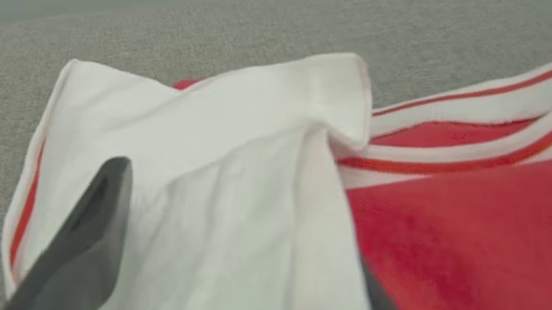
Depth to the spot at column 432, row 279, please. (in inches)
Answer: 4.0
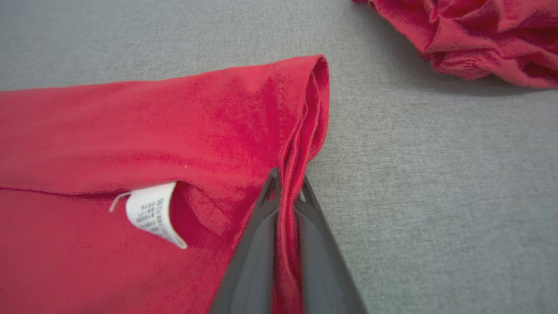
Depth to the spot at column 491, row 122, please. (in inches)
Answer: 5.3
